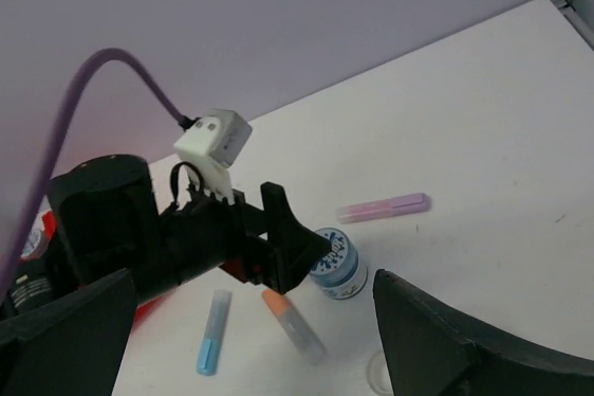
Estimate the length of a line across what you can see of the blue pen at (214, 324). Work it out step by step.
Actual size: about 11.8 cm
Endpoints: (204, 374), (222, 290)
Size in pixels = sqrt((222 - 204)^2 + (374 - 290)^2) = 86 px
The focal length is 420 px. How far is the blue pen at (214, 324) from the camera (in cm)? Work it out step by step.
Depth = focal length * actual size / size in pixels = 420 * 11.8 / 86 = 57.6 cm
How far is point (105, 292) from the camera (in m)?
0.123
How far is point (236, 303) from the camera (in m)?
0.582
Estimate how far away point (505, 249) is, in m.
0.452
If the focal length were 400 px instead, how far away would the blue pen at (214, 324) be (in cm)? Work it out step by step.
Depth = focal length * actual size / size in pixels = 400 * 11.8 / 86 = 54.9 cm
